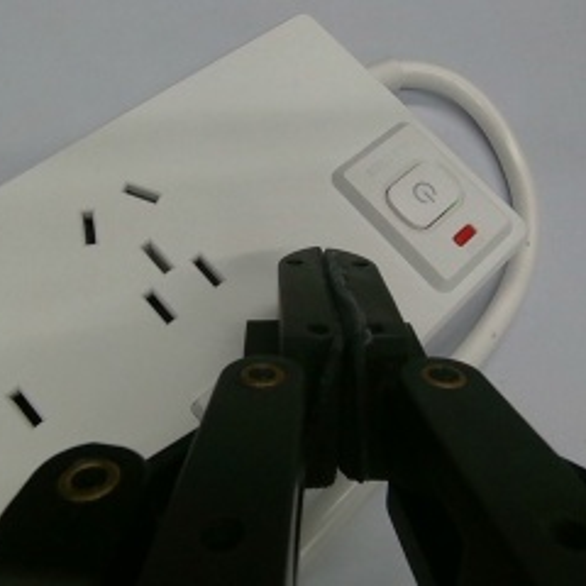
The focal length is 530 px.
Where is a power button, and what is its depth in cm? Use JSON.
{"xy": [423, 194], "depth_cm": 12.6}
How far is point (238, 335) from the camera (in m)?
0.109
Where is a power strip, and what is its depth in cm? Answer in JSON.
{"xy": [32, 335], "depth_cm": 10.3}
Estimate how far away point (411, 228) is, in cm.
12.3
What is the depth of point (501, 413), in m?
0.067
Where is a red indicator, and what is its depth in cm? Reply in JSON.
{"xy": [467, 233], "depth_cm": 12.5}
